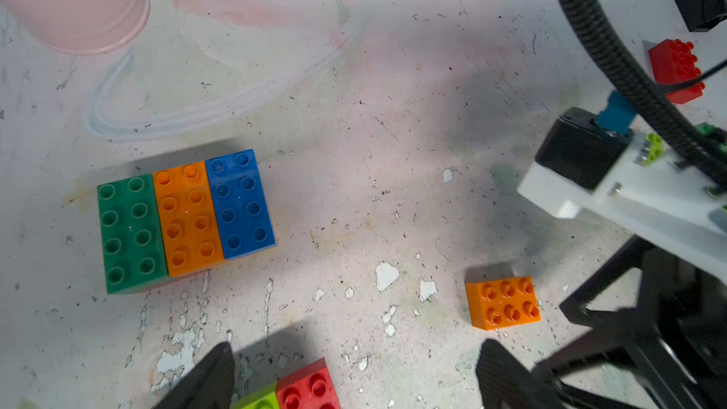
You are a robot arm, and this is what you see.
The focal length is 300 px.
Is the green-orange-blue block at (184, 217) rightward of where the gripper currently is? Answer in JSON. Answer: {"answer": false}
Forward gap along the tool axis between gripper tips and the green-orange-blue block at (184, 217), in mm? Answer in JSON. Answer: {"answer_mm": 95}
